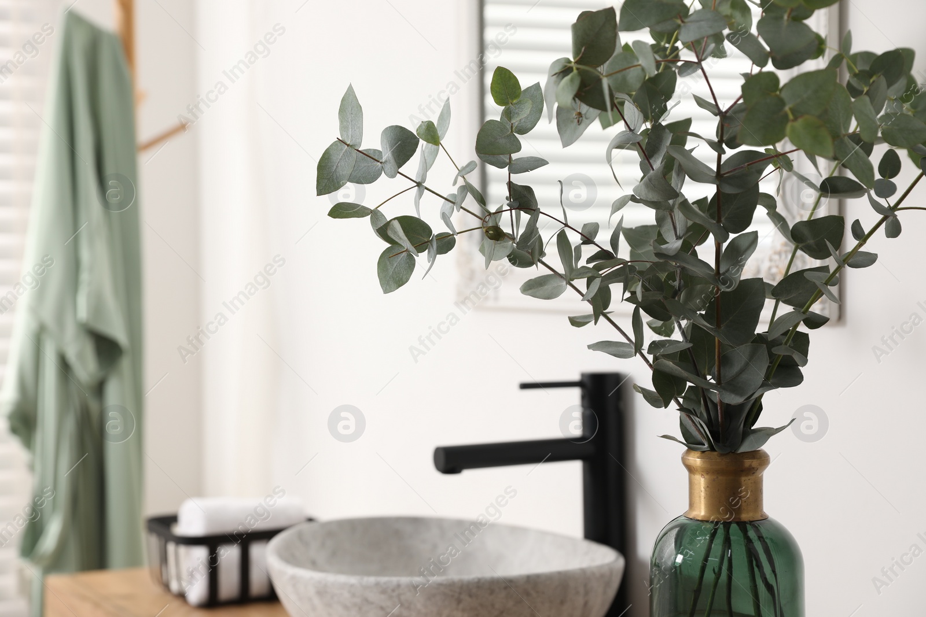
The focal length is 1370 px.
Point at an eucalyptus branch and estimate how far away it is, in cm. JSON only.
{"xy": [606, 318], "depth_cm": 116.1}
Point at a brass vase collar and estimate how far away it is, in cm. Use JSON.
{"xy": [725, 486], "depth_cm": 107.6}
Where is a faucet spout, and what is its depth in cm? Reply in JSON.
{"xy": [510, 454], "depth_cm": 147.9}
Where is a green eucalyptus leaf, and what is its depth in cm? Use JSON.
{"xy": [738, 311], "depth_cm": 105.7}
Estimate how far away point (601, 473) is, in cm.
156.9
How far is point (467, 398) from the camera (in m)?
1.891
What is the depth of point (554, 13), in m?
1.681
